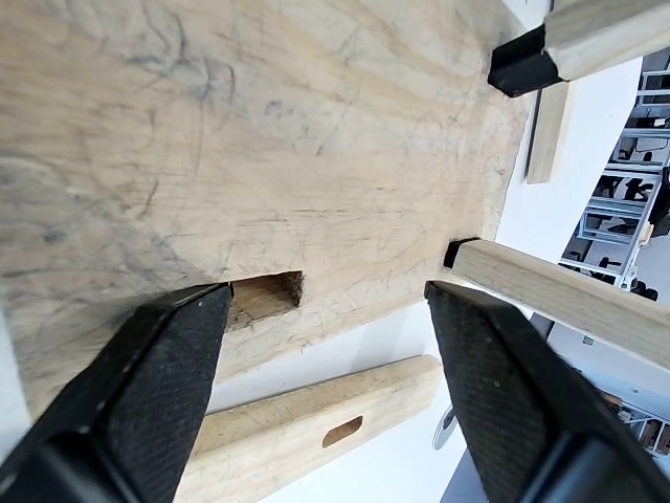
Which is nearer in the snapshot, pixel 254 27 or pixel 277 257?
pixel 254 27

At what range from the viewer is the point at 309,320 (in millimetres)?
118

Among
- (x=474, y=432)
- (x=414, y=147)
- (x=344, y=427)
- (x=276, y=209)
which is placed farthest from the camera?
(x=344, y=427)

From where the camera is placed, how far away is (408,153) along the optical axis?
122 mm

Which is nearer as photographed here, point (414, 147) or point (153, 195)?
point (153, 195)

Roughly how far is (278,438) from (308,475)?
5.8 cm

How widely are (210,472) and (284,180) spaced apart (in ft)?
0.334

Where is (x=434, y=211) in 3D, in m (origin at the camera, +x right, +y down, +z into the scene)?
(0.048, -0.028, 0.147)

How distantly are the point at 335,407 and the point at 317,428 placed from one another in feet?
0.039

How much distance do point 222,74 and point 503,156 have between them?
15.9cm

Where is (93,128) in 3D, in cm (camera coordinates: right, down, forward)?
(-4.8, -2.9, 6.4)

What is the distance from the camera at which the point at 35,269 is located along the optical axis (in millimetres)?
64

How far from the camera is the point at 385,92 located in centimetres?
10.6

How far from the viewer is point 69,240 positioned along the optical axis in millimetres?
67

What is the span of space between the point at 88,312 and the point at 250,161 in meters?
0.053

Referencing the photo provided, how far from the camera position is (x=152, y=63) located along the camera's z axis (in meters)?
0.066

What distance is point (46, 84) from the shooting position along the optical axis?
5.8 centimetres

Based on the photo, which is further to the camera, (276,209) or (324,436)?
(324,436)

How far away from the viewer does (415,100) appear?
116 mm

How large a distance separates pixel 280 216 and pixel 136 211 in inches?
1.45

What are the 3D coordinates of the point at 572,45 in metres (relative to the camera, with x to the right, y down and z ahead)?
(0.098, -0.092, 0.128)

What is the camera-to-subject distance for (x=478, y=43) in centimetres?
13.1

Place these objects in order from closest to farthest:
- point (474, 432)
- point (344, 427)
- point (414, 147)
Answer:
point (474, 432)
point (414, 147)
point (344, 427)
